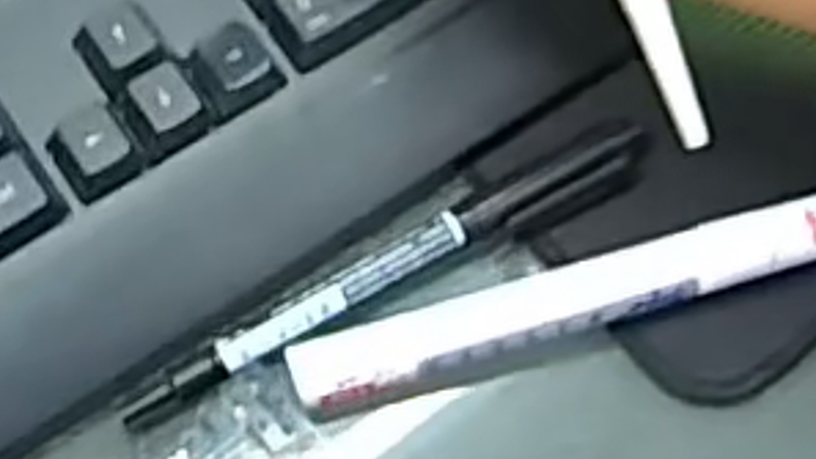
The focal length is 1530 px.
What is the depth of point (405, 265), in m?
0.353
